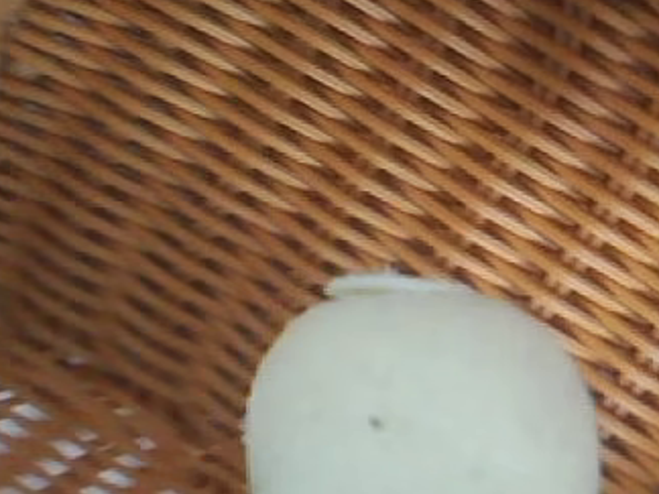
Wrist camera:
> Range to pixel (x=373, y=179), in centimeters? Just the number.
19.9
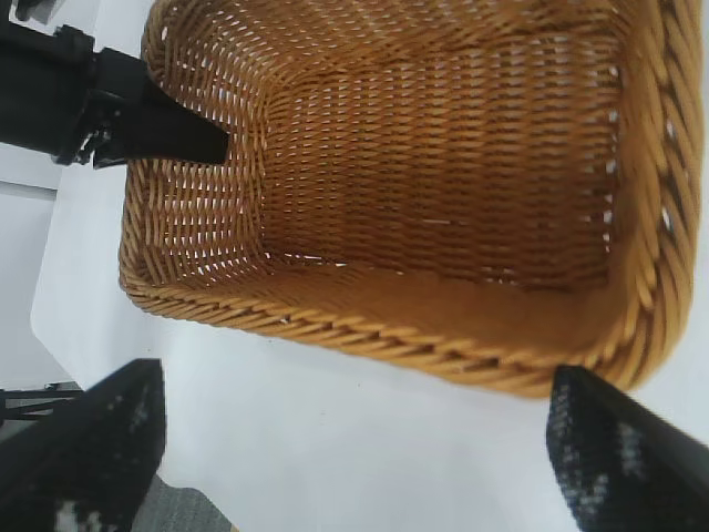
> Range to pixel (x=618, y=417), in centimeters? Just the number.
9.5
